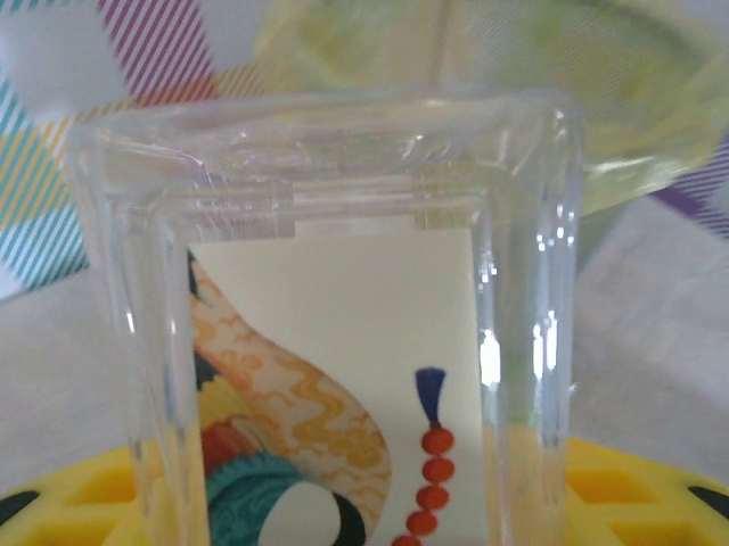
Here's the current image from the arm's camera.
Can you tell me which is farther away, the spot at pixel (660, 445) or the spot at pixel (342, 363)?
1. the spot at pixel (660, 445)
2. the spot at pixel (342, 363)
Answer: 1. the spot at pixel (660, 445)
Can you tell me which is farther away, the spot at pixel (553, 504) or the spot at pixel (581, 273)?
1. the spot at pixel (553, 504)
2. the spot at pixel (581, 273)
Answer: 2. the spot at pixel (581, 273)
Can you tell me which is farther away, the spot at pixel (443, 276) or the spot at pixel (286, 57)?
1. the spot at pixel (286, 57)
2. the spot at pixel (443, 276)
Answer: 1. the spot at pixel (286, 57)
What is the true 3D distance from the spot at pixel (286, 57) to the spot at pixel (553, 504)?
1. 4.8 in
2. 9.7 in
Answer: 2. 9.7 in
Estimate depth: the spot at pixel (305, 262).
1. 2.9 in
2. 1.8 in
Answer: 2. 1.8 in
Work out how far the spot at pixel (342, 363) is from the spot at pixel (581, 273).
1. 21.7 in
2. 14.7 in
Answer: 1. 21.7 in
